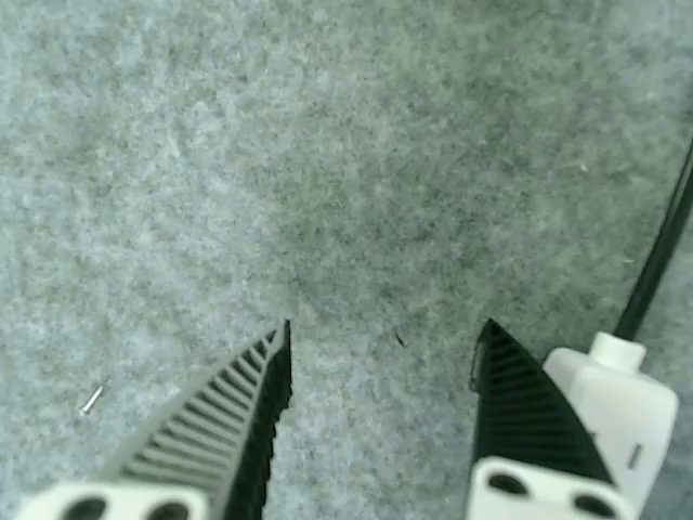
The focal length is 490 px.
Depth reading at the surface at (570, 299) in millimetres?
117mm

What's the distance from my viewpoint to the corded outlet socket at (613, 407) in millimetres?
106mm

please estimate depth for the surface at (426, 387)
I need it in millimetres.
121mm

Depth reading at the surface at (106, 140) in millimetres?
109mm

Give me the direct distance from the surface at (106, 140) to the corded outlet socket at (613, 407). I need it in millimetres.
124mm

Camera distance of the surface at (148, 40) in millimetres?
105mm

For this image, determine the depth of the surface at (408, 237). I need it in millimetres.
113mm

